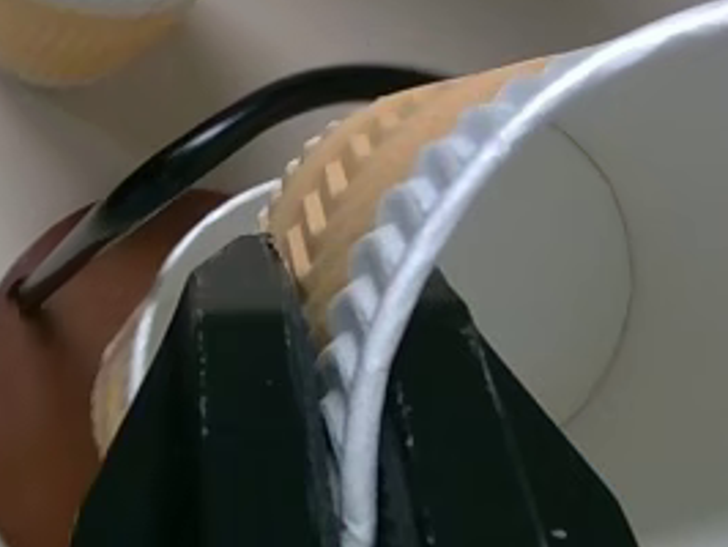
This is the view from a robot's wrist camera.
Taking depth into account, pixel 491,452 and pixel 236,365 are 1.6 centimeters apart.
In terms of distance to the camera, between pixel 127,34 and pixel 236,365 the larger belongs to pixel 127,34.
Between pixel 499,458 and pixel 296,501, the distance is 1.3 centimeters.
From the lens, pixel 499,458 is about 6.8 centimeters away.
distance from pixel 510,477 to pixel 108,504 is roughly 2.4 centimeters
